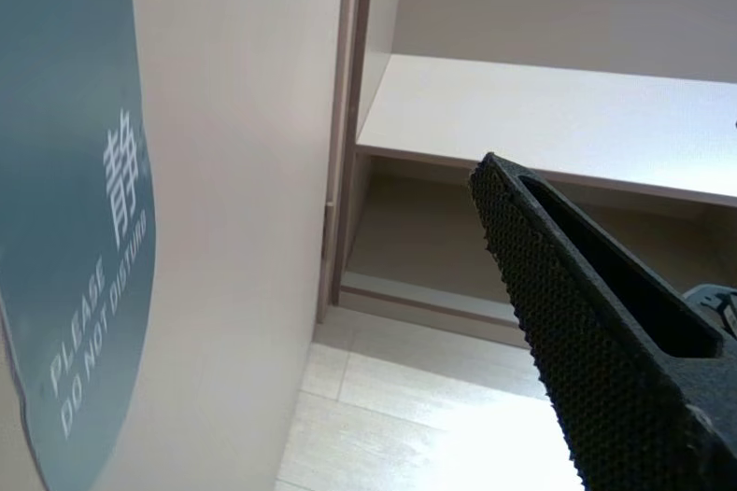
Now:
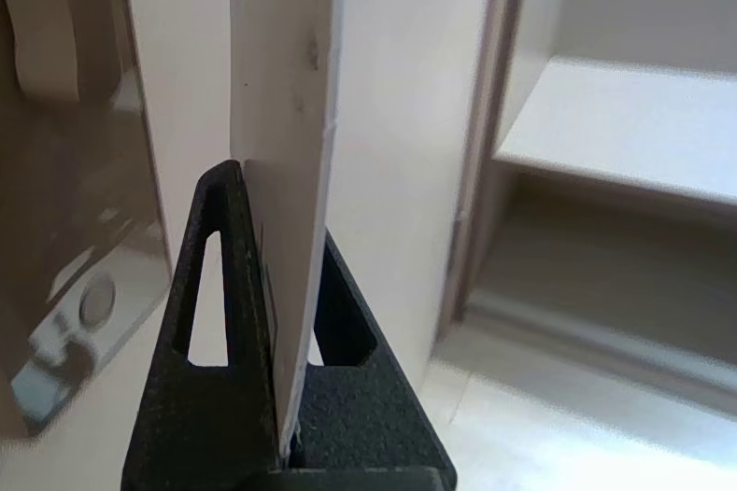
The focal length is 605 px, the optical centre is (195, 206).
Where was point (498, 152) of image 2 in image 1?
[357, 141]
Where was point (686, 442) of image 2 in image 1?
[529, 385]
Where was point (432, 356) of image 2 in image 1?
[314, 338]
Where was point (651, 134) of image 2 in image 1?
[480, 118]
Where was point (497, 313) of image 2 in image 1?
[367, 291]
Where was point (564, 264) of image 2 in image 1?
[418, 240]
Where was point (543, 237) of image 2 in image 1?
[398, 218]
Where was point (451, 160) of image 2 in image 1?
[319, 151]
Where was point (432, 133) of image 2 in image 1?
[303, 125]
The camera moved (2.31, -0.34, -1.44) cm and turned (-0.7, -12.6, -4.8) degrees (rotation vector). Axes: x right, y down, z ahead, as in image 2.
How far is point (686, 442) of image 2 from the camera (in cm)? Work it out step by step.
In image 1: (529, 385)
Lens distortion: too large to triangulate
Depth by eye ≈ 106.1 cm
